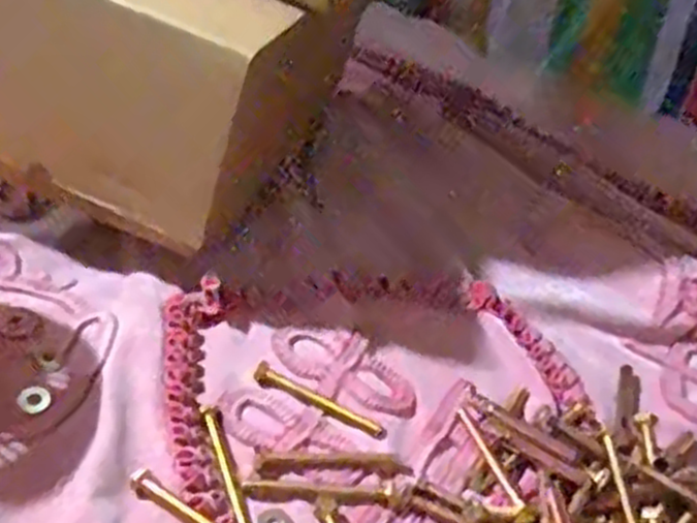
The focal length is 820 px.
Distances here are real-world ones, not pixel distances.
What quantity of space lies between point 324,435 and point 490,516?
12.9 cm

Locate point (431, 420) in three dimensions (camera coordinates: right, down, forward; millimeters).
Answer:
(61, 119, 619)

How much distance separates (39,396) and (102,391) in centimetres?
4.7

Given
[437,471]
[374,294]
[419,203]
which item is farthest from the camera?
[419,203]

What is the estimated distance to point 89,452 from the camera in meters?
0.553

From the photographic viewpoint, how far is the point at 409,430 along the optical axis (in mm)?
610

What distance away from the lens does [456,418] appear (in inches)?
24.57

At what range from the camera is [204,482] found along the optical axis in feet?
1.778

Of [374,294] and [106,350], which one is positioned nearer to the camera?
[106,350]

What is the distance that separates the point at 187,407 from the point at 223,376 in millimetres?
50

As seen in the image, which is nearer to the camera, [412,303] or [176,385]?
[176,385]

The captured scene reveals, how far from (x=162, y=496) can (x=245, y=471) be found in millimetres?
59

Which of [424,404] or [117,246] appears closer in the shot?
[424,404]

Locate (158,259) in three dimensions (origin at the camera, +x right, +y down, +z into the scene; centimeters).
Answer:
(-18.0, -0.1, 76.2)

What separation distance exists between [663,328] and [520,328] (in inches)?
5.04

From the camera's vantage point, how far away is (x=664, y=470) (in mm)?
580

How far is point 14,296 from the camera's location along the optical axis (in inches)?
25.91

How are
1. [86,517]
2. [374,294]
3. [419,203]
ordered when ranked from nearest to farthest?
[86,517] → [374,294] → [419,203]

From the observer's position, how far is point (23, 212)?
720 mm

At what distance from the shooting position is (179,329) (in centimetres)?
64.4

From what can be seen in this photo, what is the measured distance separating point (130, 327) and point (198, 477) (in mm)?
153

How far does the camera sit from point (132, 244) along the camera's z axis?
0.747 metres

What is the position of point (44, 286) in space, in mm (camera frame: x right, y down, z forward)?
(-256, 21, 672)
